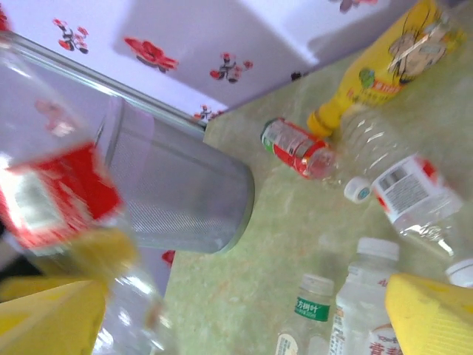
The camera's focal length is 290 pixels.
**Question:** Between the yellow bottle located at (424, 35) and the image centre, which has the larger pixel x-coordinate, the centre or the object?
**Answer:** The object.

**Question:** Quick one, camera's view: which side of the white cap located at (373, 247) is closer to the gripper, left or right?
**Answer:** Left.

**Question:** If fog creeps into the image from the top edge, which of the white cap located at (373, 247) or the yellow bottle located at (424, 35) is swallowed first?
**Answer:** The yellow bottle.

